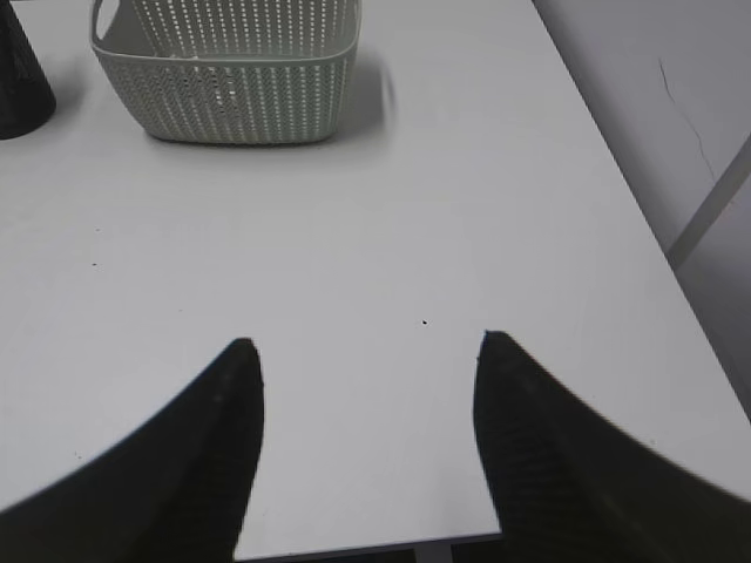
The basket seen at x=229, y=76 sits 0.364 m from the gripper's fingertips.
